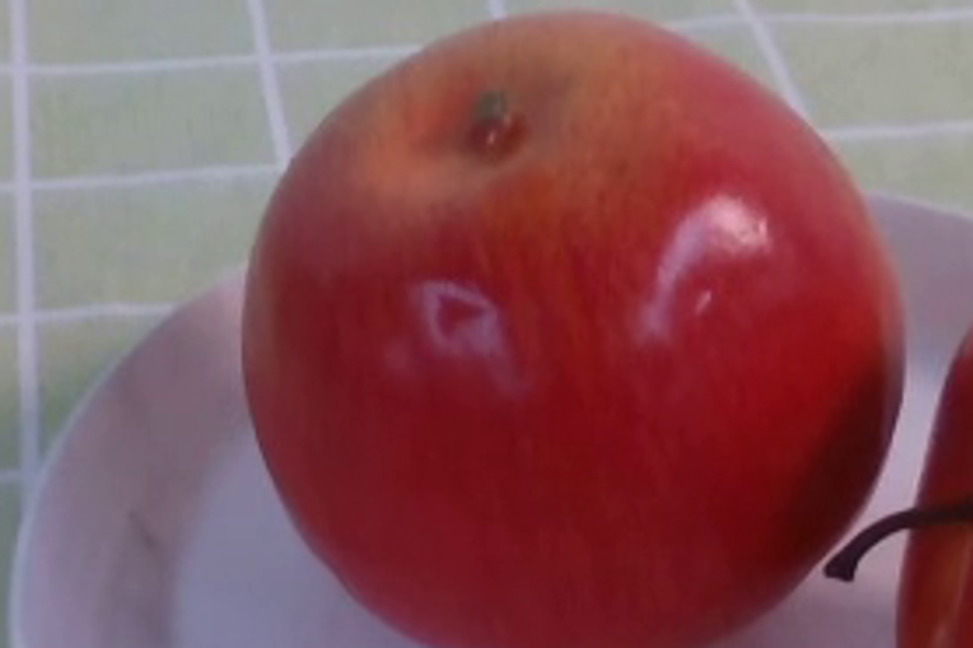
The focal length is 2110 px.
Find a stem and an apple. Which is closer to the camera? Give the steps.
Stem: pixel (880, 530), depth ~ 25.1 cm
Apple: pixel (575, 338), depth ~ 22.7 cm
Depths: 22.7 < 25.1
Answer: apple
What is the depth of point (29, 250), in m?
0.366
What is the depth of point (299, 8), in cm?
42.6
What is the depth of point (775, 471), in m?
0.235
